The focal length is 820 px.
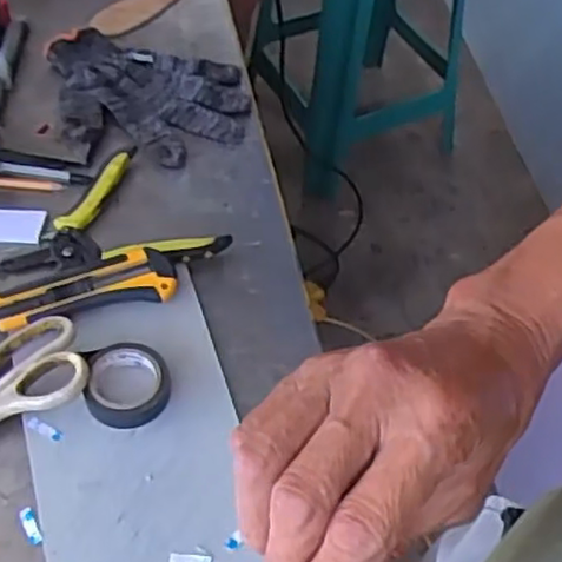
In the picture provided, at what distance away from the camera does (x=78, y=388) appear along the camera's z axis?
538 millimetres

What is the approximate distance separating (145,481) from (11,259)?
213 mm

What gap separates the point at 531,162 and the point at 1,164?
1.580 meters

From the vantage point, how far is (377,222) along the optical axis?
170.8cm

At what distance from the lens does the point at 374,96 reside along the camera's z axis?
1841 mm

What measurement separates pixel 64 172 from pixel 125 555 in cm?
33.6

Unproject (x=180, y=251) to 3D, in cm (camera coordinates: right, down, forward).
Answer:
(-7.7, -2.2, 63.5)

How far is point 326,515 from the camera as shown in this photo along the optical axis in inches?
10.12

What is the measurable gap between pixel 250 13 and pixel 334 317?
0.675 metres

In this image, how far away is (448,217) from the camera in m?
1.724

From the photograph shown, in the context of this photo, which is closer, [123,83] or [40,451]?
[40,451]

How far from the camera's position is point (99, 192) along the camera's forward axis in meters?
0.670

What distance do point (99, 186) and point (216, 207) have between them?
0.096 meters

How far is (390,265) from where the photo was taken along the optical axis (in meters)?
1.643

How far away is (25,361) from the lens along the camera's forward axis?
0.562m

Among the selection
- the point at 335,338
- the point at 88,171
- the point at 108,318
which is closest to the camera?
the point at 108,318

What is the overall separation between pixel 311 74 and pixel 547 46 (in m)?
0.529

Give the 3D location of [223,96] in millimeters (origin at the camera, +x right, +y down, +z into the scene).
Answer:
(-53, -170, 765)

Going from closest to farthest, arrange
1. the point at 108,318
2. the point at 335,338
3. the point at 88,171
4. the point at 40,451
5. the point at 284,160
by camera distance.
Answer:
the point at 40,451 → the point at 108,318 → the point at 88,171 → the point at 335,338 → the point at 284,160

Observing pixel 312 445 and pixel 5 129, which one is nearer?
pixel 312 445

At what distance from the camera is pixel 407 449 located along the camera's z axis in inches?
10.11

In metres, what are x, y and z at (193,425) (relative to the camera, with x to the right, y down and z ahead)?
(-0.059, 0.098, 0.552)
